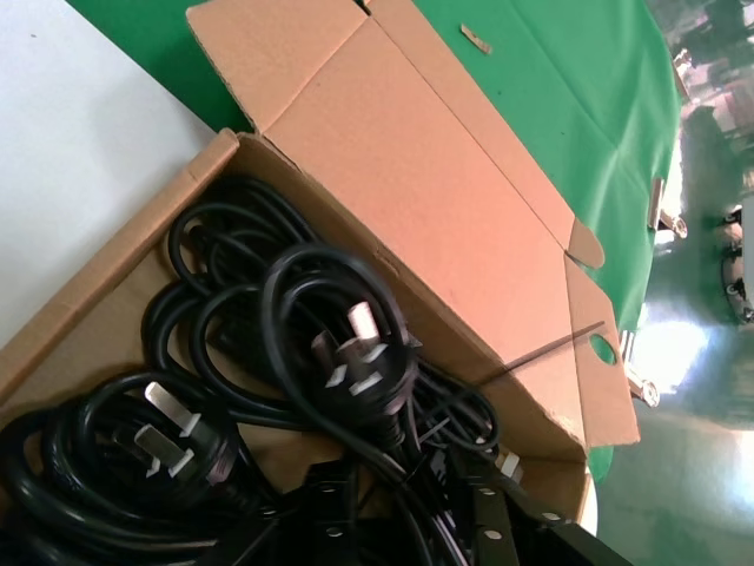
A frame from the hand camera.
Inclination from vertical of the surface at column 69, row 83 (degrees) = 89
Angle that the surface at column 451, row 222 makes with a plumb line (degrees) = 71
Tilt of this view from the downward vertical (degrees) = 38
